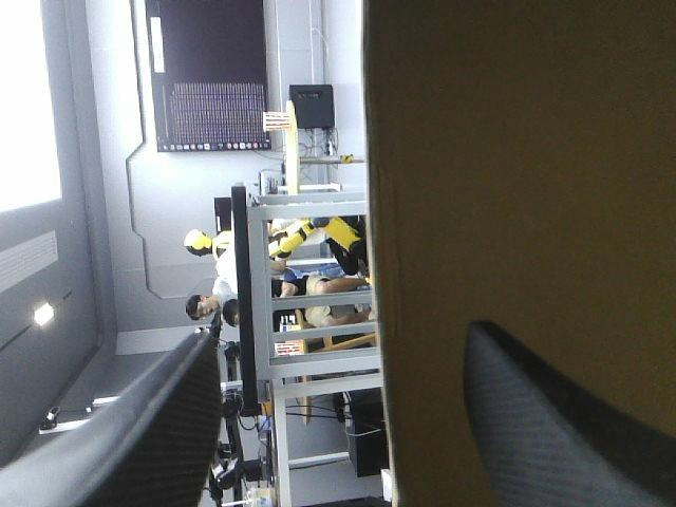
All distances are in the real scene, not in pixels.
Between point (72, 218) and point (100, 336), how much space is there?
1251 millimetres

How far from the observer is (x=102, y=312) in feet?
16.75

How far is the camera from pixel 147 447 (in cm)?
8.0

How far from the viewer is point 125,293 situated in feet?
16.90

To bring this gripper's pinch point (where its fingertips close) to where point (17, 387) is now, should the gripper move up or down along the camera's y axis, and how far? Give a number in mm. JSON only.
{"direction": "down", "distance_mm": 1085}

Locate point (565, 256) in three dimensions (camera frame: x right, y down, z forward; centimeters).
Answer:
(6.9, 0.9, 15.6)

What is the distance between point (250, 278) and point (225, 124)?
360.4 cm

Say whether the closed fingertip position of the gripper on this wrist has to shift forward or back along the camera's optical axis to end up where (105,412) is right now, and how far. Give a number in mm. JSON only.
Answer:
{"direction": "back", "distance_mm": 36}

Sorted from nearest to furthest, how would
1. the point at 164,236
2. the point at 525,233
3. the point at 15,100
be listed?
the point at 525,233, the point at 15,100, the point at 164,236

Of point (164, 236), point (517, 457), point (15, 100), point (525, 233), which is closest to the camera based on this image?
point (517, 457)

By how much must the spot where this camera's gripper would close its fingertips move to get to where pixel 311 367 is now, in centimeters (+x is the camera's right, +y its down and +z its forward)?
(-7.3, 41.2, 154.0)

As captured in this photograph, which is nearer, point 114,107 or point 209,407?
point 209,407

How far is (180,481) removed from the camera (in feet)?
0.31

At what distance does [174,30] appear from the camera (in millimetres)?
4700

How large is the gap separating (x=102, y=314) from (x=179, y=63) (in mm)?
2499

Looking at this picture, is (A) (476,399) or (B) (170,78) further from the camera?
(B) (170,78)

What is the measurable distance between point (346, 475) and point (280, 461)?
6.447ft

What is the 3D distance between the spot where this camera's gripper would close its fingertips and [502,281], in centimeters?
6.0

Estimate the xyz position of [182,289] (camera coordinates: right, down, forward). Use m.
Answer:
(-1.511, 0.624, 5.227)

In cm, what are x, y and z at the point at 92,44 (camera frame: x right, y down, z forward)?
(-211.2, -160.3, 462.3)

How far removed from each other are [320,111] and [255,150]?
754mm

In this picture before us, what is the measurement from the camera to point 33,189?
3.97 metres

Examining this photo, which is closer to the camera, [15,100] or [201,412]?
[201,412]

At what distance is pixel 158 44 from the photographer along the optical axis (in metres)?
4.70

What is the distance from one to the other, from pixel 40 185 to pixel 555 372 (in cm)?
462.1

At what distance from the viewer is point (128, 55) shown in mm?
4686

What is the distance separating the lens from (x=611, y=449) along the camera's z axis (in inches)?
2.70
